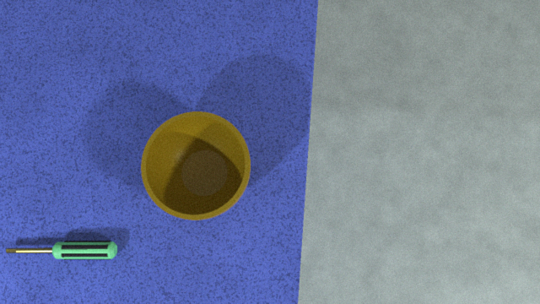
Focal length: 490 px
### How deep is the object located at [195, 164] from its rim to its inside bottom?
About 48 mm.

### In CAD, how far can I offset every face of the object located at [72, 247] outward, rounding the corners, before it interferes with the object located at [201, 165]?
About 64 mm.

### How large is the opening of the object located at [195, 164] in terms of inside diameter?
About 88 mm.

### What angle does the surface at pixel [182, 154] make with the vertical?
About 47 deg.

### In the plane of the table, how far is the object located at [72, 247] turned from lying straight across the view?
About 0 deg.

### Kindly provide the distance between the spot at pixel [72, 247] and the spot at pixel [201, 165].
About 140 mm.

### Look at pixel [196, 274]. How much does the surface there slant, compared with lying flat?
About 0 deg.

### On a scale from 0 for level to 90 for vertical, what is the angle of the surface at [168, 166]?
About 52 deg.

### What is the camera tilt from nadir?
About 11 deg.

